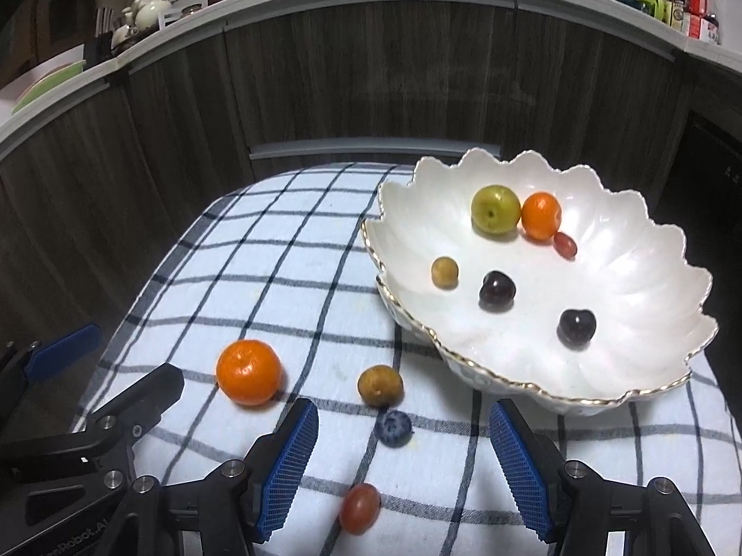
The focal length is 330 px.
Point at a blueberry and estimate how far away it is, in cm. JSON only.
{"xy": [395, 428], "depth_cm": 17.9}
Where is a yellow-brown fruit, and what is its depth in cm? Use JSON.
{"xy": [444, 272], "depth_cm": 24.9}
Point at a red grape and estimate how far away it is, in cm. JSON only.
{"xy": [361, 509], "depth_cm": 14.7}
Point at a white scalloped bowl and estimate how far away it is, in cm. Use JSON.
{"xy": [639, 289], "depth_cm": 24.1}
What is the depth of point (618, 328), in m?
0.227
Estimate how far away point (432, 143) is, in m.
0.620
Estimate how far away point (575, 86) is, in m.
0.461
